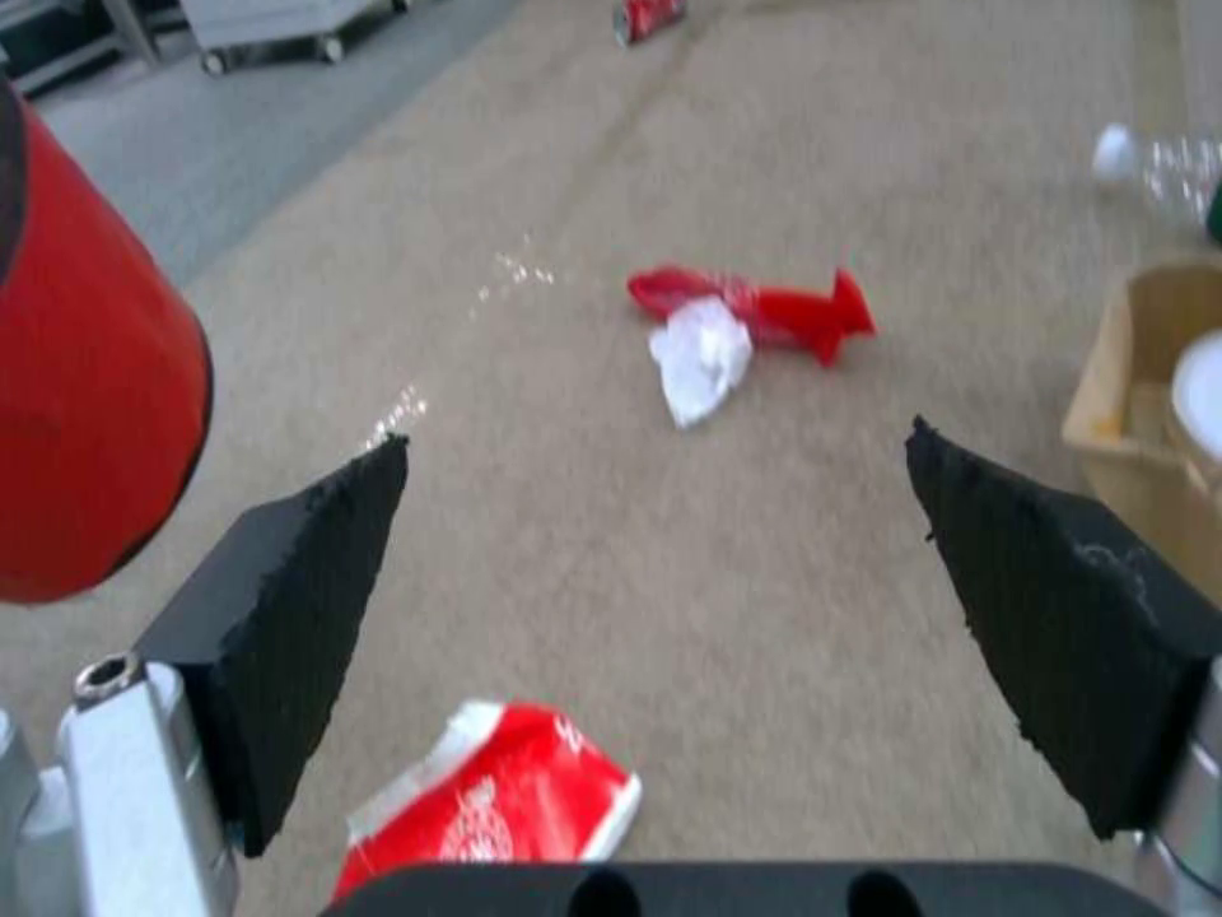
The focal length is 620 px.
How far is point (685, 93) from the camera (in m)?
0.905
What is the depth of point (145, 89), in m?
1.810
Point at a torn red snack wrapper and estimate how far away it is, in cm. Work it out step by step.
Pixel: (511, 787)
Edges: (363, 806), (620, 768)
Apparent span = √((620 − 363)² + (806 − 768)²) = 260 px
Real span ≈ 13.2 cm
Depth = focal length × real span / apparent span = 620 × 13.2 / 260 = 31.5 cm
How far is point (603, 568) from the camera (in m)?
0.439
